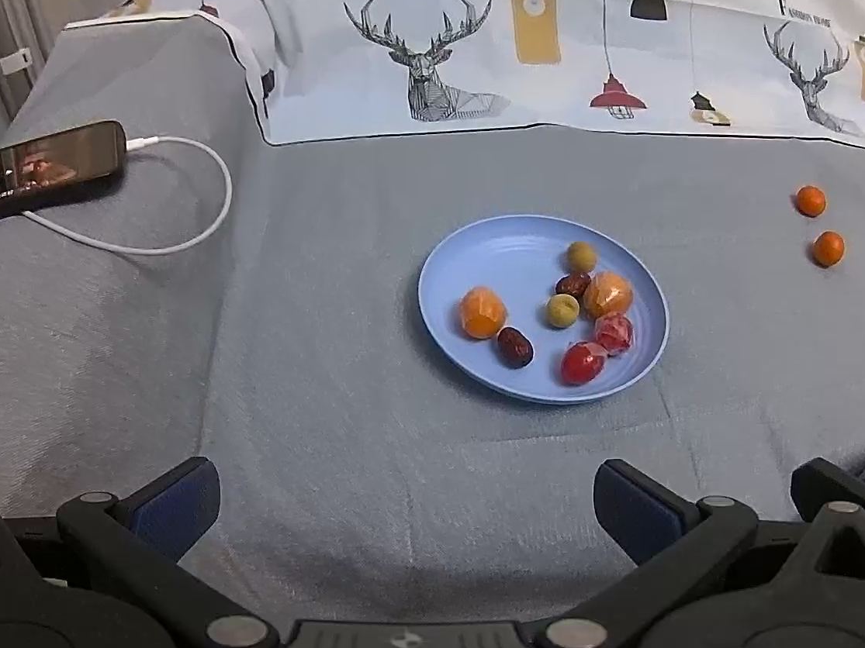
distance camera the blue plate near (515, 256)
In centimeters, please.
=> 48.8 centimeters
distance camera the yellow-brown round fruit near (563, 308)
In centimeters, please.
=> 42.9 centimeters
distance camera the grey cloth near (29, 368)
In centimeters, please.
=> 23.6 centimeters
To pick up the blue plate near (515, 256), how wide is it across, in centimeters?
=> 19.8 centimeters
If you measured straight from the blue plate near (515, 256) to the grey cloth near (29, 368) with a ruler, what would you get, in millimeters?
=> 382 millimeters
